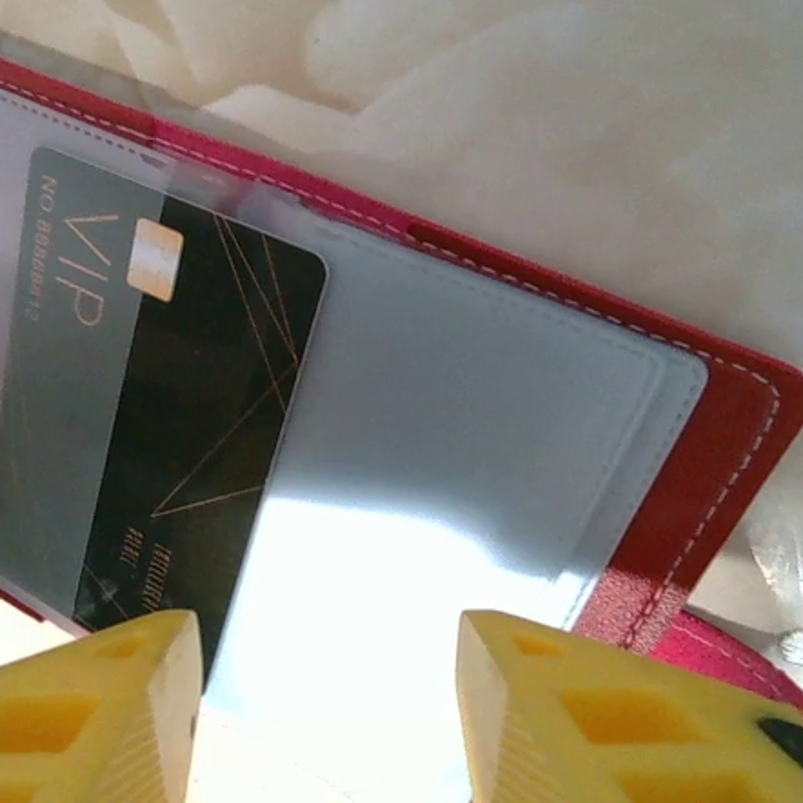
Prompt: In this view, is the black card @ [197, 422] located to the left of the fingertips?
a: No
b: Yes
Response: b: Yes

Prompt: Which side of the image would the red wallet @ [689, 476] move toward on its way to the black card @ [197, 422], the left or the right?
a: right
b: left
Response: b: left

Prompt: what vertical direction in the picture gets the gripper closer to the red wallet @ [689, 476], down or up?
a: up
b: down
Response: a: up

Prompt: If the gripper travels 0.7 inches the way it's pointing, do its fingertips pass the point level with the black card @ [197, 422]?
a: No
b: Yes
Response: a: No

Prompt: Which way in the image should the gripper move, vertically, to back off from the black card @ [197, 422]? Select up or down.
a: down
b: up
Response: a: down

